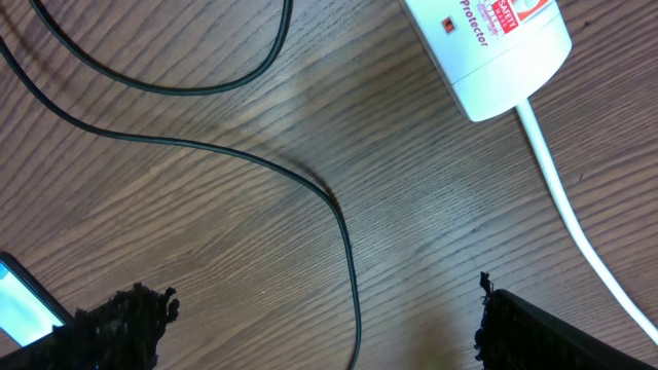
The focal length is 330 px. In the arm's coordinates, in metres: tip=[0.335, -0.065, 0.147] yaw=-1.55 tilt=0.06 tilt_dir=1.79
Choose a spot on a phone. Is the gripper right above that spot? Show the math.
Phone: at (33, 312)
Where the gripper would land: (340, 139)
Error right in the image ~ -0.298 m
Error up in the image ~ -0.182 m
Image right, in the arm's axes = (cos(yaw), sin(yaw)) = (cos(-1.55), sin(-1.55)) = (0.021, -1.000)
Image up, in the arm's axes = (-sin(yaw), cos(yaw)) = (1.000, 0.021)
Move = error right * image right + error up * image up = -0.298 * (0.021, -1.000) + (-0.182) * (1.000, 0.021) = (-0.188, 0.294) m
New position = tip + move = (0.335, -0.065) + (-0.188, 0.294) = (0.147, 0.229) m
Length of the move = sqrt((-0.188)**2 + 0.294**2) = 0.349 m
Lined up (within 0.02 m)? 0.349 >= 0.02, so no
